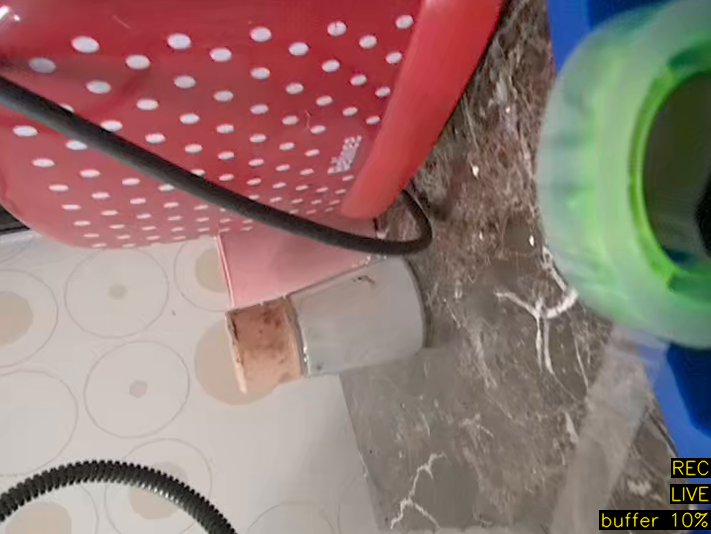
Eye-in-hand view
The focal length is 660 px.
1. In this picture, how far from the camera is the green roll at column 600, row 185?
3 in.
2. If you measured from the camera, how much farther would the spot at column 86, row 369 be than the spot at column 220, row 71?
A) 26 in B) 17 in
A
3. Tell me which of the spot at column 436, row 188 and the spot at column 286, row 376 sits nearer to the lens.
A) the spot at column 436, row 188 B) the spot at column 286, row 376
A
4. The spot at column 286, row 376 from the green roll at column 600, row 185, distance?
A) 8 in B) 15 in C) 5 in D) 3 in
B
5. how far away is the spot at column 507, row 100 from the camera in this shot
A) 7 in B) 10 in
B
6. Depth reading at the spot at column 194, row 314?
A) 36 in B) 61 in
A
